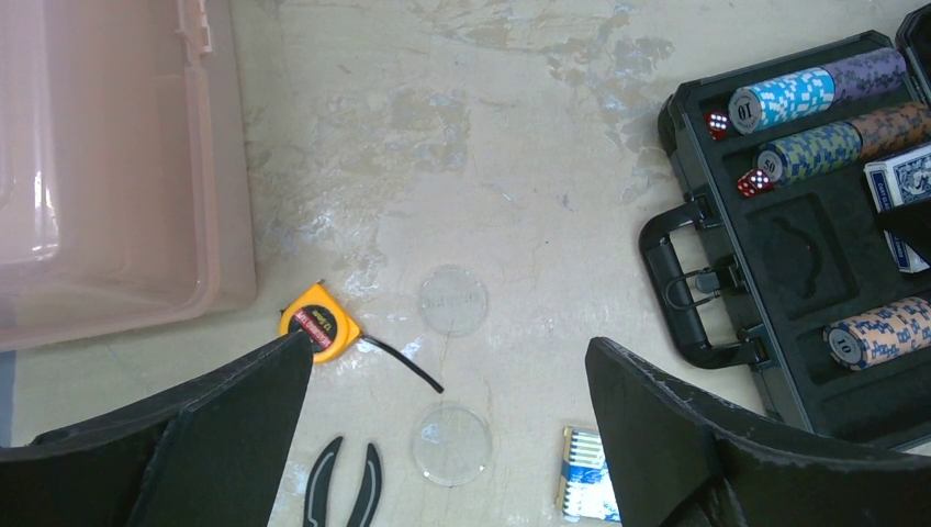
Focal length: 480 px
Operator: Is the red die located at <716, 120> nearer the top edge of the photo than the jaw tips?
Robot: yes
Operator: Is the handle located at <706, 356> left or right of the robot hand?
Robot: right
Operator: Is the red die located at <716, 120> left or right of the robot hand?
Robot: right
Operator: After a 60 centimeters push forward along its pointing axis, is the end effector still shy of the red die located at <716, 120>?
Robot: no
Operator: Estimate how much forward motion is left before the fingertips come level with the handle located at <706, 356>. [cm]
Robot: about 12.7 centimeters
